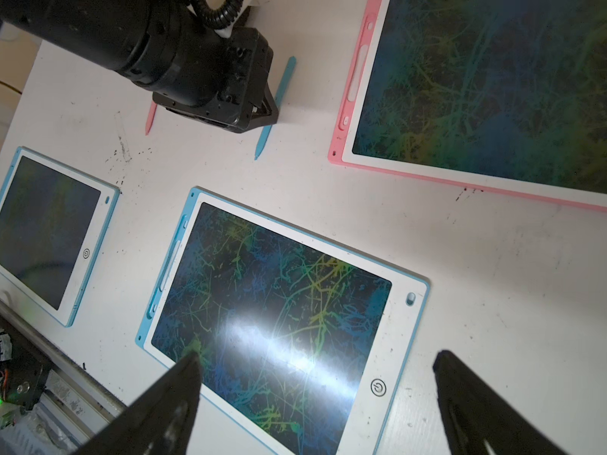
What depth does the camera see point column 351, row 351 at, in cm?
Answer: Roughly 22.8 cm from the viewpoint.
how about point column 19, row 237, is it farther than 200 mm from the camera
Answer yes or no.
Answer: yes
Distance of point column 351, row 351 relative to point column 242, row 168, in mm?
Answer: I get 213 mm.
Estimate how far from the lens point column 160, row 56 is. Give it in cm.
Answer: The camera is 17.7 cm from point column 160, row 56.
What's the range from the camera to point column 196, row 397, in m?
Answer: 0.096 m.
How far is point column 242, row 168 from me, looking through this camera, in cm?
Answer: Close to 29.7 cm.
